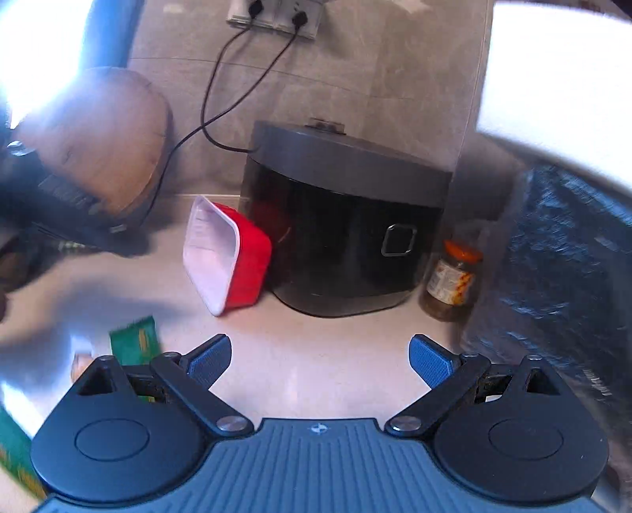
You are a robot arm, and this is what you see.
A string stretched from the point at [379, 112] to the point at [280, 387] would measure 0.596 metres.
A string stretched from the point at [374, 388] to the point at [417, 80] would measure 0.566 metres.
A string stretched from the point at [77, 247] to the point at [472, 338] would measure 0.668 metres.
